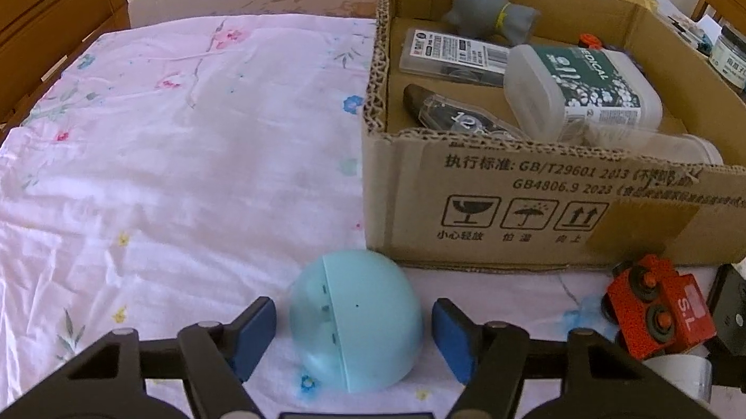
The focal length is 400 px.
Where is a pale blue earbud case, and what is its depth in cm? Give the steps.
Pixel: (355, 314)
Edge pixels: (291, 332), (420, 309)
Size in the image = sqrt((420 - 291)^2 + (332 - 309)^2) = 131 px
Real size: about 4.7 cm
Distance = focal length * real size / size in the image = 400 * 4.7 / 131 = 14.4 cm
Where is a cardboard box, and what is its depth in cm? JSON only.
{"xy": [467, 202], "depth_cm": 13.8}
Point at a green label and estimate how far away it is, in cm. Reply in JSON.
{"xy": [587, 81], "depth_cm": 17.8}
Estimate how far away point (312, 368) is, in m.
0.13
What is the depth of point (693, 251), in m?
0.15
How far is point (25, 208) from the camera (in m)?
0.19
